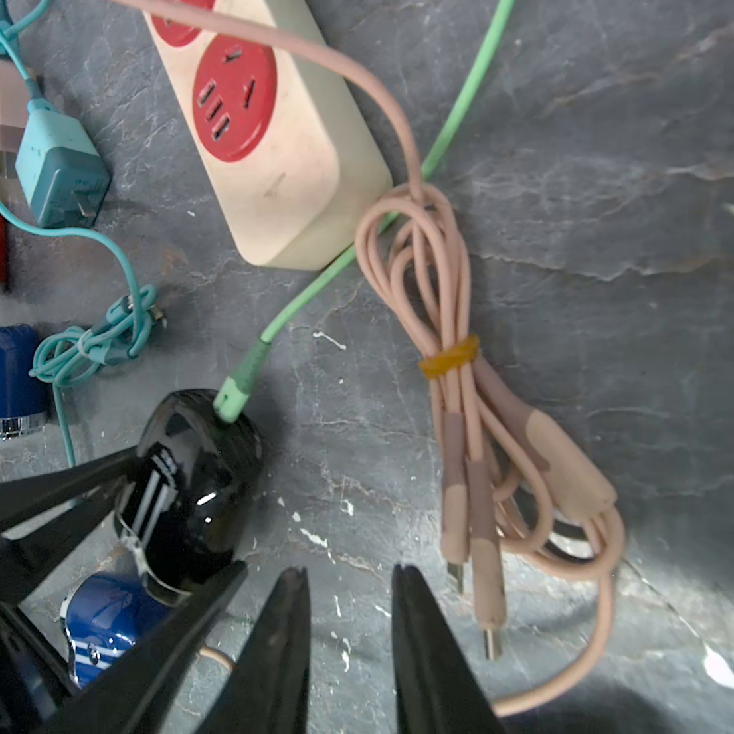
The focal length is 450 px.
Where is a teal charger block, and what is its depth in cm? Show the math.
Location: (64, 176)
Opposite edges: (19, 180), (95, 149)
Span in pixels = √((95 - 19)² + (180 - 149)²) = 82 px
Actual span ≈ 4.4 cm
Distance = focal length · actual span / span in pixels = 450 · 4.4 / 82 = 24.1 cm
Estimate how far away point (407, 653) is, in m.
0.076
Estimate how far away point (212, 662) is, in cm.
22.1
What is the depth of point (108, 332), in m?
0.204
